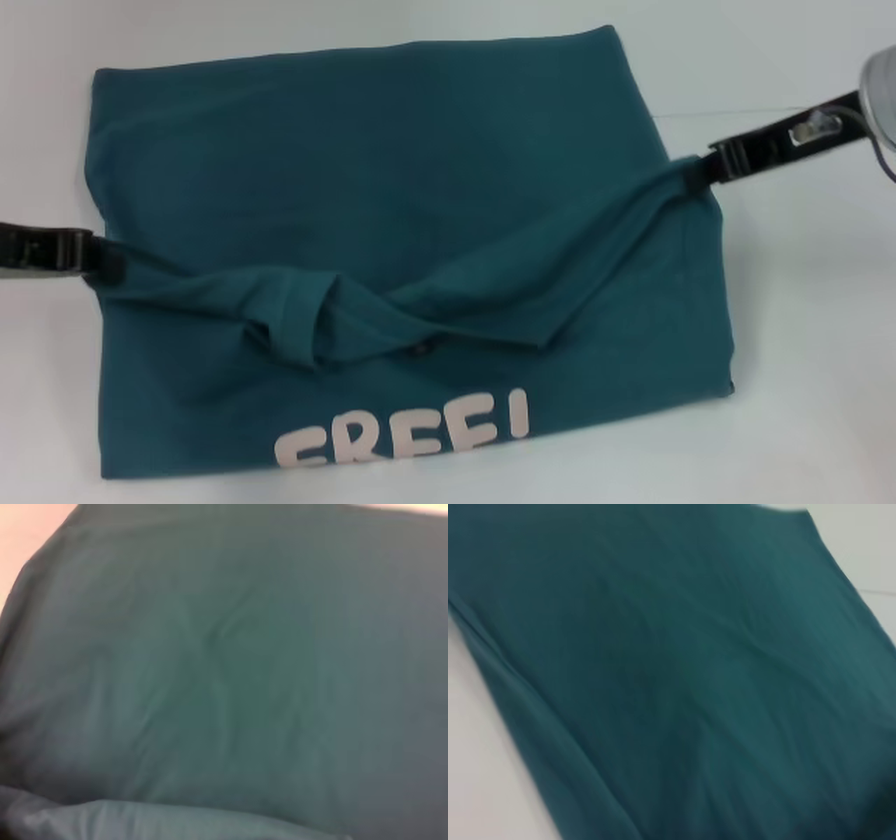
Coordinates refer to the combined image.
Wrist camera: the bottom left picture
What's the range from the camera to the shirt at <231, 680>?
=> The depth is 39.5 centimetres.
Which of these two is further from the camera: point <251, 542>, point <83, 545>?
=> Point <83, 545>, by depth.
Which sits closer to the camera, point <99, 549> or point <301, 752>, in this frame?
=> point <301, 752>
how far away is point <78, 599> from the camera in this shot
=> It's about 50.7 centimetres away.
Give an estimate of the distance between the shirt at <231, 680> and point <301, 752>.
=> Somewhere around 9.6 centimetres.
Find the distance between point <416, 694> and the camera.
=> 34.5 centimetres from the camera.
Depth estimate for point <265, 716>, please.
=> Roughly 36.7 centimetres from the viewpoint.
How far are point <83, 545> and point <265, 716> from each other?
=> Straight line: 35.9 centimetres.
